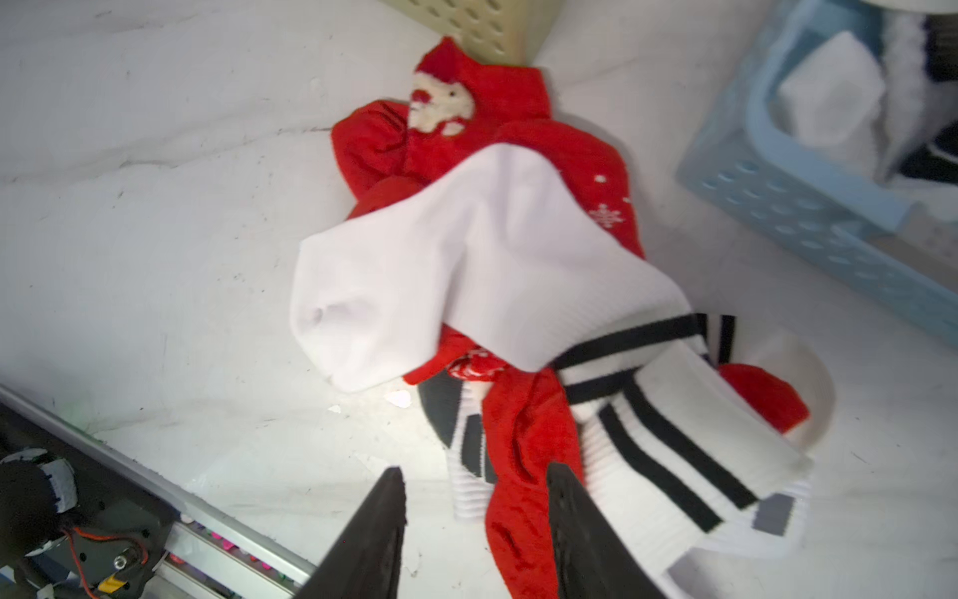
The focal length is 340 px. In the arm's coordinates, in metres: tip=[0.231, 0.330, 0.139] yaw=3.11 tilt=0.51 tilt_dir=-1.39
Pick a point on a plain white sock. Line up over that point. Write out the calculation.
Plain white sock: at (466, 260)
Going straight down, the gripper lands at: (493, 401)
Gap right in the picture ≈ -0.012 m
Gap up in the picture ≈ 0.068 m
Picture right, in the arm's axes = (cos(yaw), sin(yaw)) = (cos(3.11), sin(3.11)) = (-1.000, 0.032)
Picture up, in the arm's axes = (-sin(yaw), cos(yaw)) = (-0.032, -1.000)
Move = gap right × picture right + gap up × picture up = -0.012 × (-1.000, 0.032) + 0.068 × (-0.032, -1.000) = (0.010, -0.068) m
Goal = tip + move = (0.231, 0.330) + (0.010, -0.068) = (0.241, 0.262) m
Distance to move = √(0.010² + (-0.068)²) = 0.069 m
Lined up before the move (within 0.02 m)? 0.069 ≥ 0.02, so no
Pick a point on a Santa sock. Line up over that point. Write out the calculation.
Santa sock: at (440, 104)
Going straight down, the gripper lands at: (493, 401)
Gap right in the picture ≈ -0.032 m
Gap up in the picture ≈ 0.156 m
Picture right, in the arm's axes = (cos(yaw), sin(yaw)) = (cos(3.11), sin(3.11)) = (-1.000, 0.032)
Picture up, in the arm's axes = (-sin(yaw), cos(yaw)) = (-0.032, -1.000)
Move = gap right × picture right + gap up × picture up = -0.032 × (-1.000, 0.032) + 0.156 × (-0.032, -1.000) = (0.027, -0.157) m
Goal = tip + move = (0.231, 0.330) + (0.027, -0.157) = (0.258, 0.173) m
Distance to move = √(0.027² + (-0.157)²) = 0.159 m
Lined up before the move (within 0.02 m)? 0.159 ≥ 0.02, so no
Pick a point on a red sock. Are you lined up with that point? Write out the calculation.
Red sock: at (519, 431)
Going straight down, the gripper lands at: (493, 401)
Gap right in the picture ≈ 0.013 m
Gap up in the picture ≈ -0.014 m
Picture right, in the arm's axes = (cos(yaw), sin(yaw)) = (cos(3.11), sin(3.11)) = (-1.000, 0.032)
Picture up, in the arm's axes = (-sin(yaw), cos(yaw)) = (-0.032, -1.000)
Move = gap right × picture right + gap up × picture up = 0.013 × (-1.000, 0.032) + (-0.014) × (-0.032, -1.000) = (-0.013, 0.014) m
Goal = tip + move = (0.231, 0.330) + (-0.013, 0.014) = (0.218, 0.344) m
Distance to move = √((-0.013)² + 0.014²) = 0.019 m
Lined up (within 0.02 m)? 0.019 < 0.02, so yes
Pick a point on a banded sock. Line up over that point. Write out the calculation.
Banded sock: at (673, 446)
Going straight down, the gripper lands at: (493, 401)
Gap right in the picture ≈ 0.081 m
Gap up in the picture ≈ -0.010 m
Picture right, in the arm's axes = (cos(yaw), sin(yaw)) = (cos(3.11), sin(3.11)) = (-1.000, 0.032)
Picture up, in the arm's axes = (-sin(yaw), cos(yaw)) = (-0.032, -1.000)
Move = gap right × picture right + gap up × picture up = 0.081 × (-1.000, 0.032) + (-0.010) × (-0.032, -1.000) = (-0.081, 0.013) m
Goal = tip + move = (0.231, 0.330) + (-0.081, 0.013) = (0.150, 0.343) m
Distance to move = √((-0.081)² + 0.013²) = 0.082 m
Lined up before the move (within 0.02 m)? 0.082 ≥ 0.02, so no
